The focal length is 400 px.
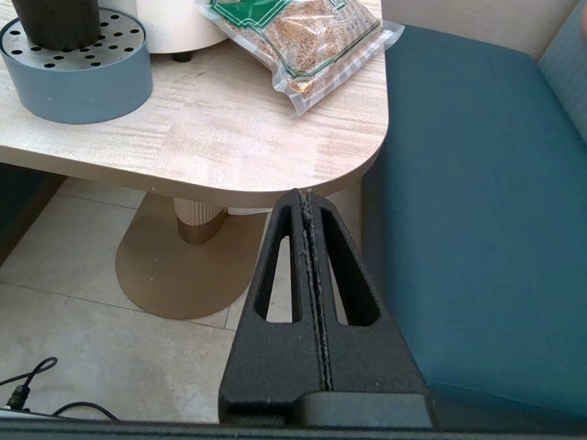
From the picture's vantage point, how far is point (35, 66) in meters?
0.285

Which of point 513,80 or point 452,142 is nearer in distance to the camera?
point 452,142

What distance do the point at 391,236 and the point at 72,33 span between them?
554 millimetres

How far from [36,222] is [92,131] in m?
0.925

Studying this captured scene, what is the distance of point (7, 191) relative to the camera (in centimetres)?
89.7

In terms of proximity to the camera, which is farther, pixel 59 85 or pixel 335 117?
pixel 335 117

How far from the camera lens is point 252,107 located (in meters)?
0.374

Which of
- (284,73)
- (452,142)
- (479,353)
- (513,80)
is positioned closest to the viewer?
(284,73)

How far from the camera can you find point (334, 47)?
0.384 meters

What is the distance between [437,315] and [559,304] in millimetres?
201

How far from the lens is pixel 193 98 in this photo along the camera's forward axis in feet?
1.227

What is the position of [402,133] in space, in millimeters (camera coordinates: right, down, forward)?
(229, -184, 852)

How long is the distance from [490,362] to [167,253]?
2.705 ft

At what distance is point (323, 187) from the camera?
32.6cm

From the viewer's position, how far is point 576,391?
546 millimetres

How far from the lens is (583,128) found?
100.1 cm

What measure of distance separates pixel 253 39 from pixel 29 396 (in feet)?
2.855

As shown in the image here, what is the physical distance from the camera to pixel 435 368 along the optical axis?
0.544 metres

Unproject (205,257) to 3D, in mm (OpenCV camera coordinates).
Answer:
(-251, 106, 1100)

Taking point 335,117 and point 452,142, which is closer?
point 335,117

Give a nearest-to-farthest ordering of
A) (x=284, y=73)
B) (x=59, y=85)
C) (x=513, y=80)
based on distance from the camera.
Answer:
(x=59, y=85) → (x=284, y=73) → (x=513, y=80)

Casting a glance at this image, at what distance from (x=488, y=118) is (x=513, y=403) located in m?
0.626

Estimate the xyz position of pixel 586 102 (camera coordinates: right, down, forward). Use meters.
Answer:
(0.716, -0.289, 1.006)
